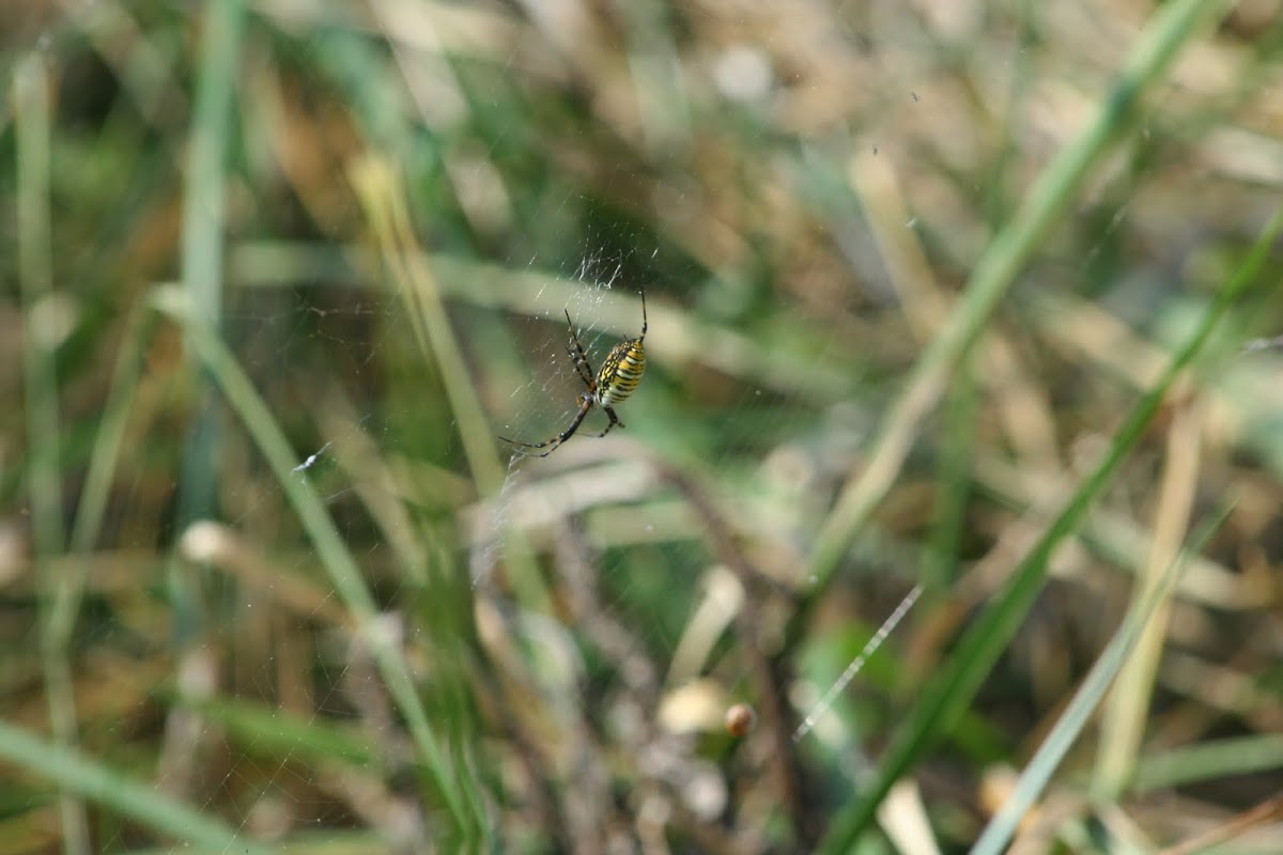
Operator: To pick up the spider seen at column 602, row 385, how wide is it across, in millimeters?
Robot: 18
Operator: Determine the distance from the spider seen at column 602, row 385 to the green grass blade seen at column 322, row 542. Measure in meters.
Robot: 0.104
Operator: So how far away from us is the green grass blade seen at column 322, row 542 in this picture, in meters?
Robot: 0.354
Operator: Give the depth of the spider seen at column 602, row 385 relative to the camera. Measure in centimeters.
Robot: 43.8
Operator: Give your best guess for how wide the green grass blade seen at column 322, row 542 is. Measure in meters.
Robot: 0.005
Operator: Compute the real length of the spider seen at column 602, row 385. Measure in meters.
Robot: 0.046
